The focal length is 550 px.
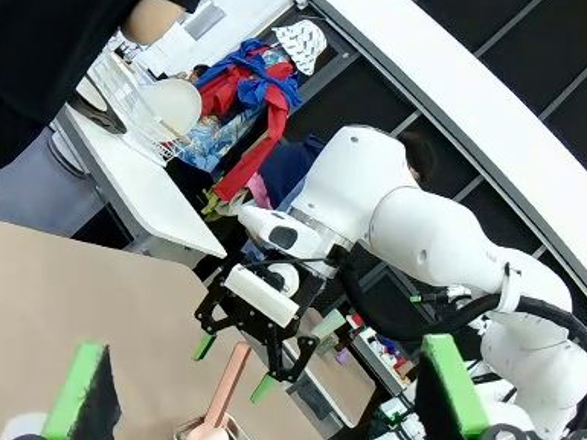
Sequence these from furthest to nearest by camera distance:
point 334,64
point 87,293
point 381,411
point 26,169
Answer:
point 334,64, point 26,169, point 381,411, point 87,293

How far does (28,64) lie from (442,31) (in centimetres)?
387.1

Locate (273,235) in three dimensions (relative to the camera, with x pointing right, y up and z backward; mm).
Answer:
(-20, -16, -577)

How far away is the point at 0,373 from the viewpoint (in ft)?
1.516

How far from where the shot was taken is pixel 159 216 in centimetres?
140.9

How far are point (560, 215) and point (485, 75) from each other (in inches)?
48.61

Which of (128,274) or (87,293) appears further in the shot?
(128,274)

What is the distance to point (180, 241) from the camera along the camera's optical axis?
1.436 meters

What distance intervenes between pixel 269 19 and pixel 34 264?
14.225 ft

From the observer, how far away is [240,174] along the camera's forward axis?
2.294 meters

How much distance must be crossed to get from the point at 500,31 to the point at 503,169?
1166mm

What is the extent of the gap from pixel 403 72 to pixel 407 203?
3945mm

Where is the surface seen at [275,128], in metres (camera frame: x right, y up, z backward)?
(-0.072, 0.369, -2.219)

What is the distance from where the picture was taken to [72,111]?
1385mm

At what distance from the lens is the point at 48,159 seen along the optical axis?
337.5 cm

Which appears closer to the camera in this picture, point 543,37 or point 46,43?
point 46,43

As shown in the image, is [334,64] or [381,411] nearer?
[381,411]

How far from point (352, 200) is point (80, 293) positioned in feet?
1.290

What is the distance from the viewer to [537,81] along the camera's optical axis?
4038 millimetres

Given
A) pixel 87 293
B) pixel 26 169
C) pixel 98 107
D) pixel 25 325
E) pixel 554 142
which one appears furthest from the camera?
pixel 554 142

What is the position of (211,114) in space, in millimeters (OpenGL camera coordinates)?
(-366, 469, -2426)

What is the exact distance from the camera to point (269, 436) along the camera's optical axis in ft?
2.994

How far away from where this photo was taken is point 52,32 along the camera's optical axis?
3.305 feet
